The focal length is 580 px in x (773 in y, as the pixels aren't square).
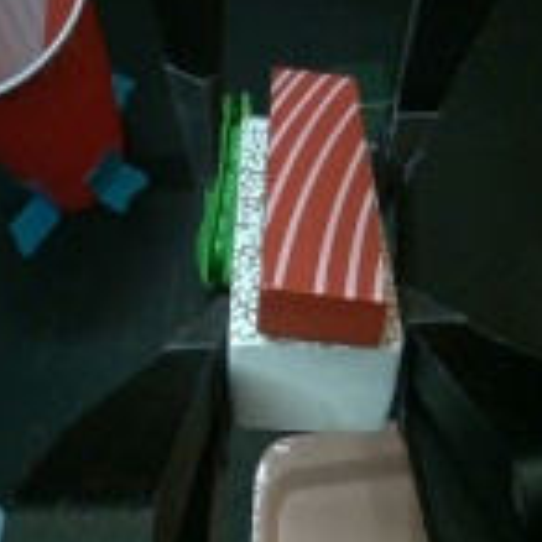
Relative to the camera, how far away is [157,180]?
38.9 cm

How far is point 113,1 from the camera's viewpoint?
0.45 meters

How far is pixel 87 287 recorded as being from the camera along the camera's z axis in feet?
1.21

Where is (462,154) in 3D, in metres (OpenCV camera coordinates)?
(0.122, -0.056, 0.366)

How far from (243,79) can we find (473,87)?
0.16 metres

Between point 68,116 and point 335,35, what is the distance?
7.60 inches

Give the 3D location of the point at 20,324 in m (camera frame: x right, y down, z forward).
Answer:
(-0.155, 0.025, 0.367)

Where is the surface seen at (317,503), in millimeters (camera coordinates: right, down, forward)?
(24, 90, 306)

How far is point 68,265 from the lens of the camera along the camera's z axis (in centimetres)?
37.7

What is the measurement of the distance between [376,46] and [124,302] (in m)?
0.22

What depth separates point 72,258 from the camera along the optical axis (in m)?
0.38

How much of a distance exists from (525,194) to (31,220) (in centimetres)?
31.7

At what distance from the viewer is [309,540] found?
0.30 metres

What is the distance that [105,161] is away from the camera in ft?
1.22

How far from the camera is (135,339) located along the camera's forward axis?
35.3cm

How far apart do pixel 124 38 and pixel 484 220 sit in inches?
10.97

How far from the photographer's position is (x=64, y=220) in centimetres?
38.7

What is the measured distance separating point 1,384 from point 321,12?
28.4 cm
